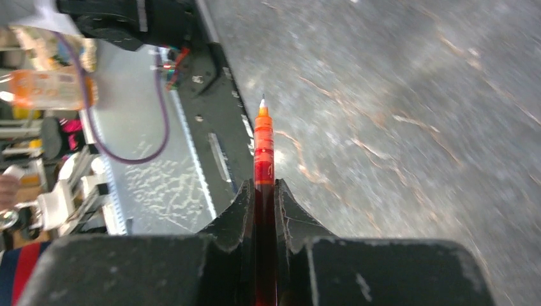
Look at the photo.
**Question:** Say the depth of the spot at 482,220. I need it in centimeters.
**Answer:** 19.0

**Question:** Depth estimate for the spot at 530,115, please. I need it in centimeters.
**Answer:** 17.0

**Question:** what is distance of the spot at 503,225 to the camera
I need it in centimeters.
**Answer:** 18.3

